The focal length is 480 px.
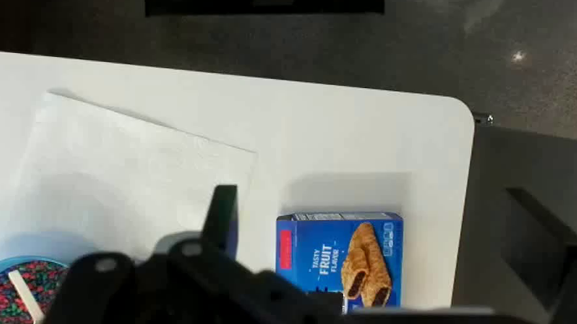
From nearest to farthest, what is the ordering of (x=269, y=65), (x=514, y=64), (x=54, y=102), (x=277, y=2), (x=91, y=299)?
(x=91, y=299) → (x=54, y=102) → (x=277, y=2) → (x=269, y=65) → (x=514, y=64)

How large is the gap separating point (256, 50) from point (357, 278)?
871mm

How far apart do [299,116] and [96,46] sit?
34.63 inches

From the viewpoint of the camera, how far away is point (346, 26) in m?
1.367

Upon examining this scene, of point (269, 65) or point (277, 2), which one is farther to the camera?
point (269, 65)

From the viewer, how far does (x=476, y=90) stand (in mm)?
1450

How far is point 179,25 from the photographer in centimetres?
130.6

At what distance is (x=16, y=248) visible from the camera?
61.0 centimetres

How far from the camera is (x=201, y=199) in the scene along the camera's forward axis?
633 millimetres

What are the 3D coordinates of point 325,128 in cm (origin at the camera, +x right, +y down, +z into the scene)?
(4.9, -4.5, 64.3)

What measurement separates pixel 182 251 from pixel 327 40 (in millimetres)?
1313

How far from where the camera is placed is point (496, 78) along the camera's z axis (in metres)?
1.452

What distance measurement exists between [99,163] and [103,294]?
1.814ft

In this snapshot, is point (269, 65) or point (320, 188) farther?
point (269, 65)

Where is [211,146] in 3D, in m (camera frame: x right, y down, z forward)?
(-0.101, -0.021, 0.626)

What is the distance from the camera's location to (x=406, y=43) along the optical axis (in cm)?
139.9

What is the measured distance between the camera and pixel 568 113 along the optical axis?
149.7cm

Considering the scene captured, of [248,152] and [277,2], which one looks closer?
[248,152]

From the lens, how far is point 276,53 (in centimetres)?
135.1

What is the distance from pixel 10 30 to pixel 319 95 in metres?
0.921

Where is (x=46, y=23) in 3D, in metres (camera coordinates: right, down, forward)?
(-0.650, -0.374, 1.264)

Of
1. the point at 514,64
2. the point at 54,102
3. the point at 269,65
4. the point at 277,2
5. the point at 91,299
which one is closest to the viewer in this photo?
the point at 91,299

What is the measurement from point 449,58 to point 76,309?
146.5 cm
